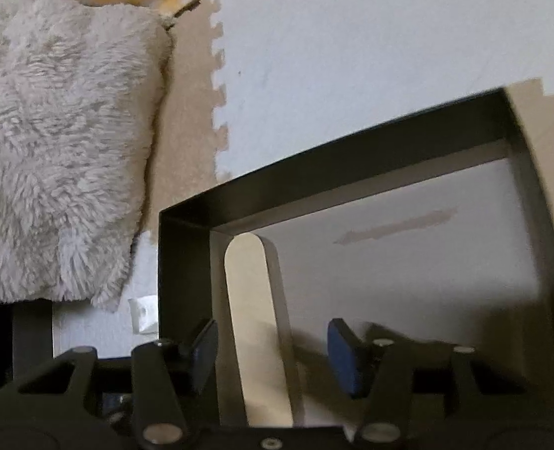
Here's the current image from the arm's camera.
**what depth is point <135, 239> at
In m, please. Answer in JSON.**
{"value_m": 0.346}

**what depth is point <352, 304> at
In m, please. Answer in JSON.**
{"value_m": 0.205}

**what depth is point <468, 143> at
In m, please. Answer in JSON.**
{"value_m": 0.161}

